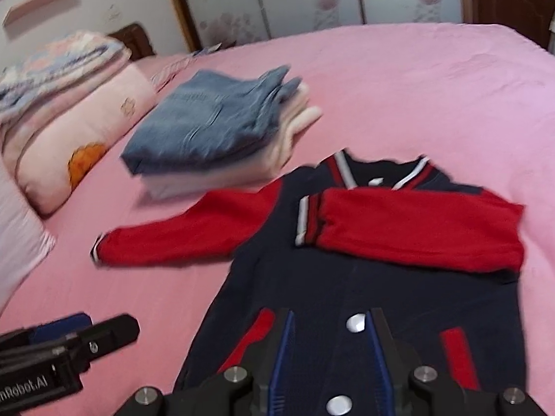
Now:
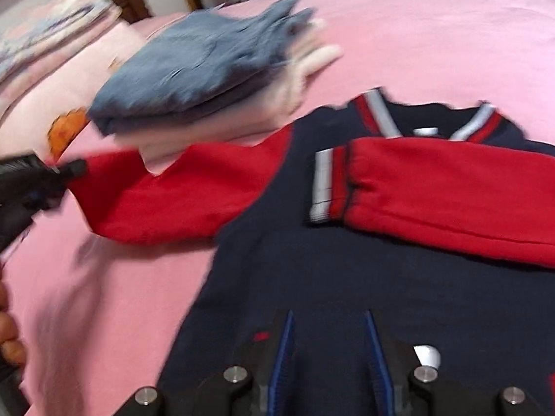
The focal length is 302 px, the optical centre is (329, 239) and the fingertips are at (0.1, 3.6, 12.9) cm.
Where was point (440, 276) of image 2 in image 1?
[374, 277]
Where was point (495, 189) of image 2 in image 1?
[418, 220]
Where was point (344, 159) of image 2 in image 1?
[316, 204]
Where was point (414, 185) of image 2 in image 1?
[362, 220]
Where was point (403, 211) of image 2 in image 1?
[354, 237]
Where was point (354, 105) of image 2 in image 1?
[326, 164]
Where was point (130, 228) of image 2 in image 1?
[165, 249]
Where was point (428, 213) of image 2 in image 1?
[370, 238]
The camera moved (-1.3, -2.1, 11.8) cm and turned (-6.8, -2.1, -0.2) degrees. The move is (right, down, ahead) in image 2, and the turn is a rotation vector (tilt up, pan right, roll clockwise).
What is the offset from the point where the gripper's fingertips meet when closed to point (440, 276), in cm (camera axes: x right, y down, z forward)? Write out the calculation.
Match in image 1: (374, 277)
Lens distortion: too large to triangulate
Estimated depth ≈ 17.5 cm
Right of the camera ≈ 6.8 cm
Down from the camera ≈ 2.3 cm
Offset = (right, down, depth) − fingertips = (6.8, 2.3, 17.5) − (0.1, 3.6, 12.9) = (6.7, -1.3, 4.6) cm
Would the fingertips close on that exact spot? no
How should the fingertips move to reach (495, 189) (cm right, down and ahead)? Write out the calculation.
Match in image 1: (418, 220)
Lens distortion: too large to triangulate
Estimated depth ≈ 19.1 cm
Right of the camera ≈ 11.9 cm
Down from the camera ≈ -3.6 cm
Offset = (right, down, depth) − fingertips = (11.9, -3.6, 19.1) − (0.1, 3.6, 12.9) = (11.8, -7.2, 6.2) cm
Would the fingertips close on that exact spot? no
